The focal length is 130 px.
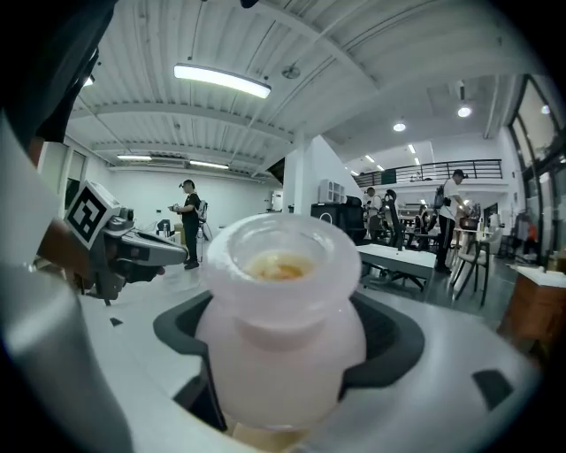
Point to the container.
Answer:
(282, 354)

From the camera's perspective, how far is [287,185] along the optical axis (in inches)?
123.80

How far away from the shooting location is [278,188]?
5320mm

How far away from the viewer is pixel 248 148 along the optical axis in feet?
10.849

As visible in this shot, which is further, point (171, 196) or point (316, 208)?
point (171, 196)

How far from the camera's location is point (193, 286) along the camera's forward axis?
150.3 centimetres

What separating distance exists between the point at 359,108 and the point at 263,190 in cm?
448.2

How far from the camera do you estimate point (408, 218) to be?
4616mm

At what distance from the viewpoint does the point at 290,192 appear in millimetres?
3081

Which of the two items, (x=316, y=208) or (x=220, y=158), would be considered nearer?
(x=316, y=208)

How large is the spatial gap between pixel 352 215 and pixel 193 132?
3.709m

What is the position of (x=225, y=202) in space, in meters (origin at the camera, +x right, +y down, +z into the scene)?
(-2.230, -0.790, 4.746)

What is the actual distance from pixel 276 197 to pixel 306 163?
9.550ft

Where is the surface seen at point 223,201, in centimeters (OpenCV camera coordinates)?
(-228.8, -82.0, 471.2)

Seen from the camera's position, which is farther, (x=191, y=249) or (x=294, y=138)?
(x=294, y=138)

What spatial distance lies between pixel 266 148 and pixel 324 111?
194.2cm

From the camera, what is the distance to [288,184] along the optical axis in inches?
123.36

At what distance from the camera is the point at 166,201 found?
3758 millimetres
